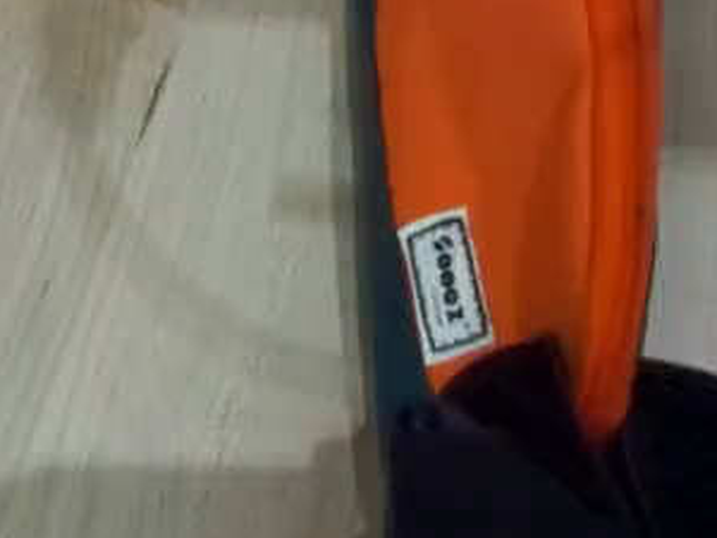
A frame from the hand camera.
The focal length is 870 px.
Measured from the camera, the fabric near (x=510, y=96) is 205 mm away.
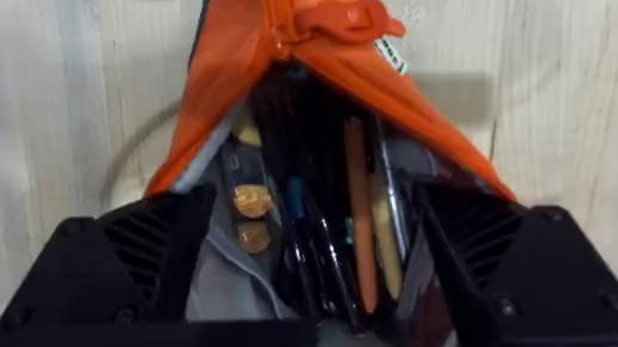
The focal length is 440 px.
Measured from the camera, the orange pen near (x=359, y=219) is 231 mm away.
